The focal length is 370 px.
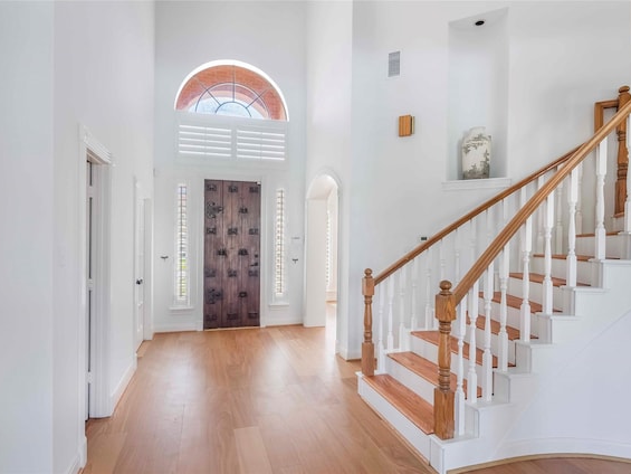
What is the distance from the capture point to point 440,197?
3893mm

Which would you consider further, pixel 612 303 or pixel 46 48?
pixel 612 303

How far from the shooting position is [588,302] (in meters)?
2.36

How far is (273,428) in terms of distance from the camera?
2.64 metres

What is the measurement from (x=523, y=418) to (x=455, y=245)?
1.63 meters

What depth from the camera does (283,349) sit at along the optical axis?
14.7ft

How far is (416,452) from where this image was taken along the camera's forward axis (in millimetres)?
2367

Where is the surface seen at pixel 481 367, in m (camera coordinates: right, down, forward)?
(1.09, 0.85, 2.43)

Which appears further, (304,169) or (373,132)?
(304,169)

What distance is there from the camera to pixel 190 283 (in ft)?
17.3

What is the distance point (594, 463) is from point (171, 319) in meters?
4.77

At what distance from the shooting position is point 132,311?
3.58 m

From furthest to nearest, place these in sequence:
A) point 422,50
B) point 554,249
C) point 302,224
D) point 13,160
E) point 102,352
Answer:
point 302,224 > point 422,50 > point 554,249 > point 102,352 > point 13,160

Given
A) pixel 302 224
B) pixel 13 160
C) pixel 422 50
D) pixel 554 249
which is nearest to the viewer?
pixel 13 160

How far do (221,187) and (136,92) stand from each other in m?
1.82

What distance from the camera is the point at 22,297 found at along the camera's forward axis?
1.73 m

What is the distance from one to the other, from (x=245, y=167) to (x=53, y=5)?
3.74 m

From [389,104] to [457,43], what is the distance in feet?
2.98

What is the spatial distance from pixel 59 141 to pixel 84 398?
159 cm

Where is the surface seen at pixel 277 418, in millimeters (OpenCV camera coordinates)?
(-289, 1376, 2783)

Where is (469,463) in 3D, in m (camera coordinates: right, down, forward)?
(0.92, 1.35, 2.22)

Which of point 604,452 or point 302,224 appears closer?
point 604,452

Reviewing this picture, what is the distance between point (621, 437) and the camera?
7.80 feet
